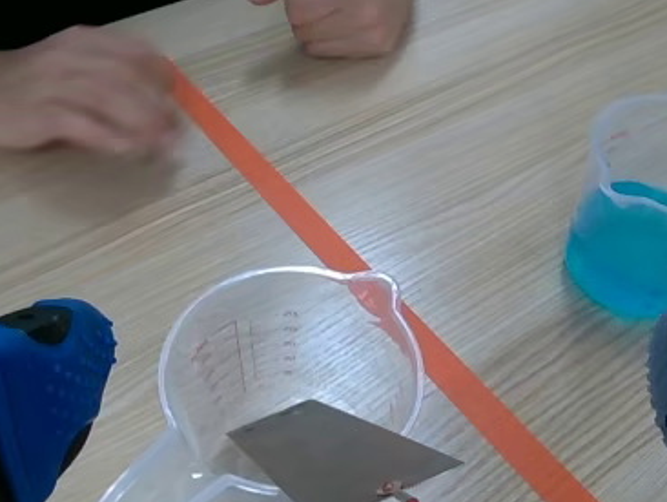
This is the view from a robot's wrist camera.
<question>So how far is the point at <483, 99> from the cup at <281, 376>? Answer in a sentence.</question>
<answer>The straight-line distance between the point at <483, 99> and the cup at <281, 376> is 27.8 cm.</answer>
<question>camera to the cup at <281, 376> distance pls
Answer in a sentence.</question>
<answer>The depth at the cup at <281, 376> is 32.8 cm.</answer>
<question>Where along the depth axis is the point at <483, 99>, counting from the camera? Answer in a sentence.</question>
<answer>In camera coordinates, the point at <483, 99> has a depth of 51.2 cm.</answer>
